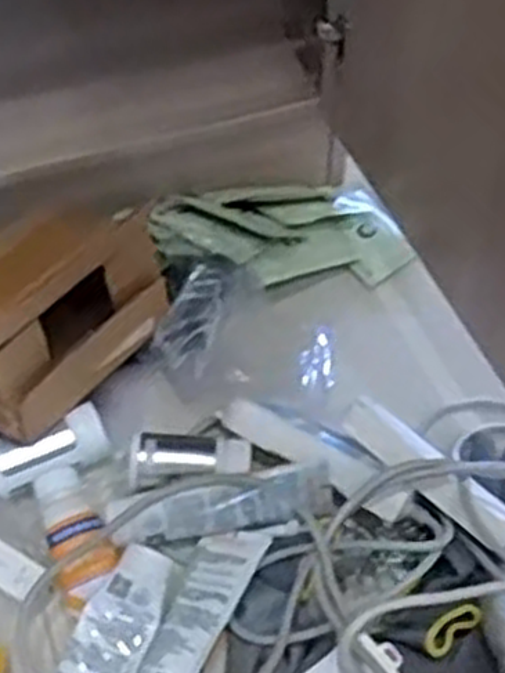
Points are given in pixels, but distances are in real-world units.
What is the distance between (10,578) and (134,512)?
10.4cm

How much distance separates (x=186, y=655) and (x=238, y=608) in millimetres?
65

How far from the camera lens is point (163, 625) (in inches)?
29.43

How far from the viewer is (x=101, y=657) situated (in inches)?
28.60

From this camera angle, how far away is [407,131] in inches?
30.41

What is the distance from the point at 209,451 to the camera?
81.0 centimetres

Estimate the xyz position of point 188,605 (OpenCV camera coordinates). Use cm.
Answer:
(-4.8, 20.2, 75.4)

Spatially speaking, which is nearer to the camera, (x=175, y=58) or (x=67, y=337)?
(x=67, y=337)

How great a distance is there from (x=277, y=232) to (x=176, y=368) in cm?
16.8

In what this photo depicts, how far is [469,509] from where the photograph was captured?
757 millimetres

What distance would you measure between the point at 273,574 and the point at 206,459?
0.344ft

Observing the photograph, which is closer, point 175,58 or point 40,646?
point 40,646

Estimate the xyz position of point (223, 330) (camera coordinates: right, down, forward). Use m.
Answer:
(-0.025, -0.004, 0.872)

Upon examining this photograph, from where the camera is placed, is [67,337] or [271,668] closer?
[271,668]

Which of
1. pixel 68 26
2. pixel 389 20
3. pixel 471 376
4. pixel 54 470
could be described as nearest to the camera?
pixel 389 20

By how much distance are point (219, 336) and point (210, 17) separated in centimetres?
35.1

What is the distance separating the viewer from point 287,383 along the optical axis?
0.878m

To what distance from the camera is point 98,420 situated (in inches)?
33.02

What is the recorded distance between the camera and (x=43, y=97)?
1.021 m

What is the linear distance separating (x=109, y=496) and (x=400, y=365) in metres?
0.286

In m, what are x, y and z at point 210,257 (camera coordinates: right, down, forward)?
(-0.035, -0.067, 0.869)

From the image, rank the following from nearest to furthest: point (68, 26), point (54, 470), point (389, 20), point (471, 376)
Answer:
point (389, 20) → point (54, 470) → point (471, 376) → point (68, 26)

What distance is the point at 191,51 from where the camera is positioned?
1016mm
